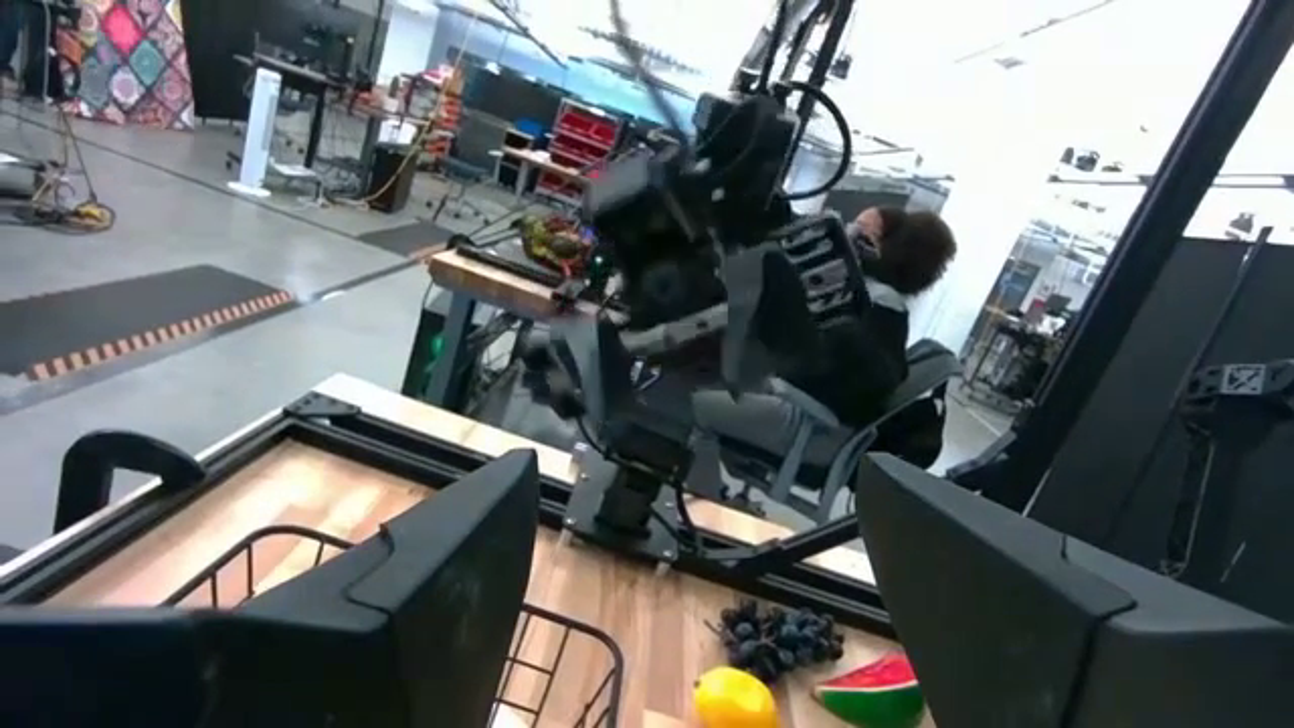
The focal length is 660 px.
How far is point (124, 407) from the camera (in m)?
2.11
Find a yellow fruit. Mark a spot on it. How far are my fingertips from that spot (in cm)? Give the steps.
Where the fingertips would meet: pixel (711, 483), depth ≈ 11.0 cm
Yellow fruit: pixel (734, 698), depth ≈ 49.6 cm
Forward = object depth − fingertip depth = 49.6 − 11.0 = 38.6 cm
Right of the fingertips ≈ 5.4 cm
Down from the fingertips ≈ 23.2 cm
Distance = √(forward² + right² + down²) = √(38.6² + 5.4² + 23.2²) = 45.4 cm
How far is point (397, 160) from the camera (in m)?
5.33
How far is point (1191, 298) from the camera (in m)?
2.65
